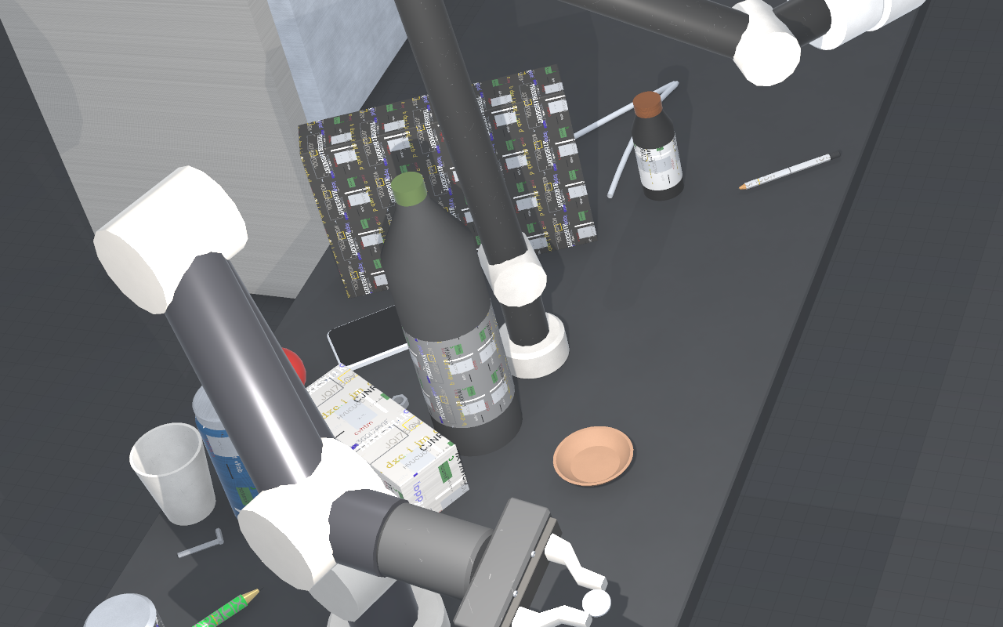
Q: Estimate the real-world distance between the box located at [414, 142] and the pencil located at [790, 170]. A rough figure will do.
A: roughly 0.4 metres
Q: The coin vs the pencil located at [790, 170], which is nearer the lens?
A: the coin
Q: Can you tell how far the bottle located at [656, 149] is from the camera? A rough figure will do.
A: roughly 2.2 metres
